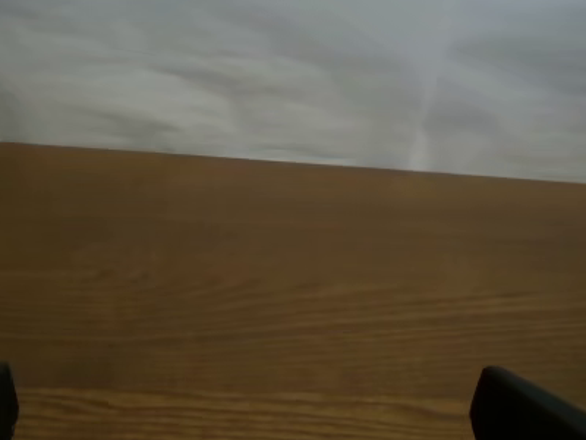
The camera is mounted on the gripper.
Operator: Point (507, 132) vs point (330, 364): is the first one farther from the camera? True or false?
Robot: True
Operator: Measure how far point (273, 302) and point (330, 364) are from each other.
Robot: It's about 7.4 centimeters.
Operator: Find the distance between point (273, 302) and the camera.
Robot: About 39.6 centimeters.
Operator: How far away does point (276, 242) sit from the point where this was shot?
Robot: 47.6 centimeters.
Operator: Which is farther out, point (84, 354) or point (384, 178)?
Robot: Farther: point (384, 178)
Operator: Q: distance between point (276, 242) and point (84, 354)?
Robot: Roughly 21.5 centimeters in a straight line.
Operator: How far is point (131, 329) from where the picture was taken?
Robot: Looks like 34.8 centimeters.
